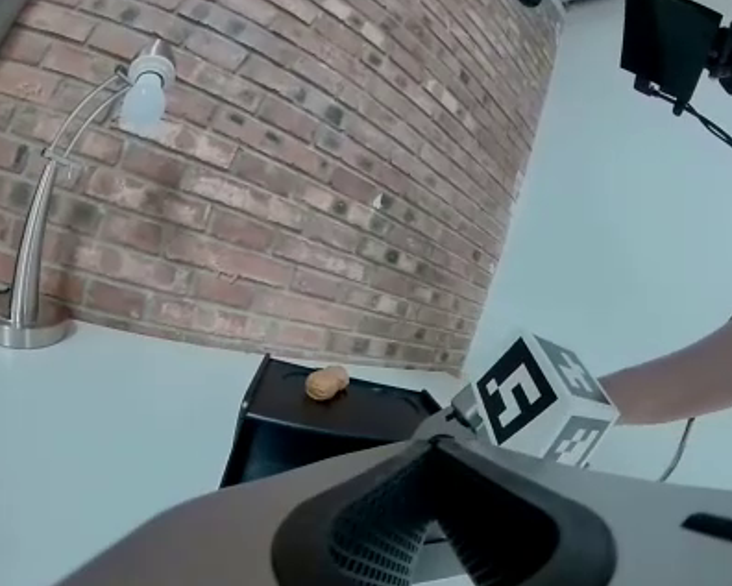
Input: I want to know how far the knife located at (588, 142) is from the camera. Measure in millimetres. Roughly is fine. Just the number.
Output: No knife in this image
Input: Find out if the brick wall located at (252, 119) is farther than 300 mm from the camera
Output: Yes
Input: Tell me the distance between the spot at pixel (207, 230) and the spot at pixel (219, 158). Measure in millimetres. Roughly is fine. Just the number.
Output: 131
